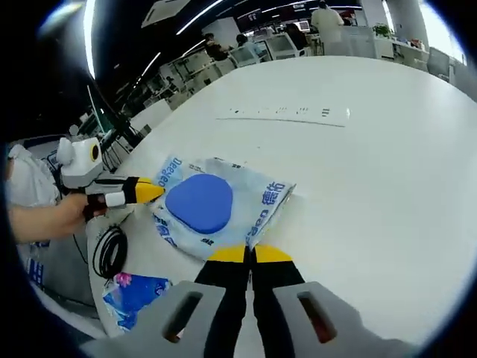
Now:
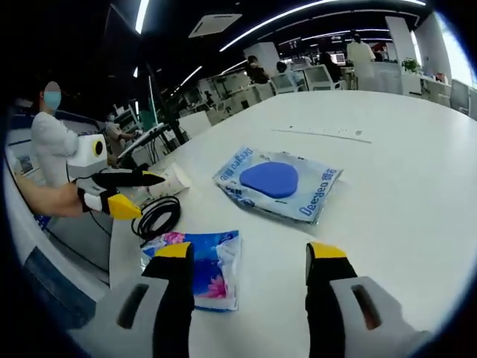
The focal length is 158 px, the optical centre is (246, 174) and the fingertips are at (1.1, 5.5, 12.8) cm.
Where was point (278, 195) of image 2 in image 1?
[205, 229]
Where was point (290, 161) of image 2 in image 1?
[223, 172]
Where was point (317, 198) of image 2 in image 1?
[251, 235]
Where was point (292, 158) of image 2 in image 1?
[226, 167]
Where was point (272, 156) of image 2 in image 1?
[203, 165]
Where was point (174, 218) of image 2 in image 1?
[122, 254]
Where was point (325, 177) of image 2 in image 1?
[267, 199]
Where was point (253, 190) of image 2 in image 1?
[177, 222]
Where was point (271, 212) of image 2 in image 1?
[195, 257]
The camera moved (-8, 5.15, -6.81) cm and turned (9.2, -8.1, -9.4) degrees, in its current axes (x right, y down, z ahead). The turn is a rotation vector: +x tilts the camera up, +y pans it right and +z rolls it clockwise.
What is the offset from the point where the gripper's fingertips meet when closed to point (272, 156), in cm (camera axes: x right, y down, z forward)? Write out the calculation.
In image 1: (203, 165)
Lens distortion: small
Corrected for the turn = (203, 165) rotated by (-9.2, 8.1, 9.4) degrees = (226, 185)
Disparity in x = 226 - 272 = -46 px
Pixels from centre = 226 - 246 = -20 px
Depth = (focal length * move right - pixels from centre * move ahead) / disparity = (158 * (-8) - (-20) * (-6.81)) / (-46) = (-1264 - 136.2) / (-46) = -1400.2 / (-46) = 30.4 cm
Right of the camera = (x - centre x) * depth / focal length = (272 - 246) * 30.4 / 158 = 5.0 cm
Down from the camera = (y - centre y) * depth / focal length = (156 - 174) * 30.4 / 158 = -3.5 cm
From the fingertips = (right, down, depth) - fingertips = (5.0, -3.5, 30.4) - (1.1, 5.5, 12.8) = (3.9, -9.0, 17.6) cm
Is that point where the fingertips would close? no
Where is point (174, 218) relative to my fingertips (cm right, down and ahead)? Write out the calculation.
In image 1: (122, 254)
Lens distortion: too large to triangulate
Depth: about 25.0 cm
Right of the camera: about -12.7 cm
Down from the camera: about 7.9 cm
From the fingertips = (right, down, depth) - fingertips = (-12.7, 7.9, 25.0) - (1.1, 5.5, 12.8) = (-13.8, 2.4, 12.2) cm
Is that point where the fingertips would close? no
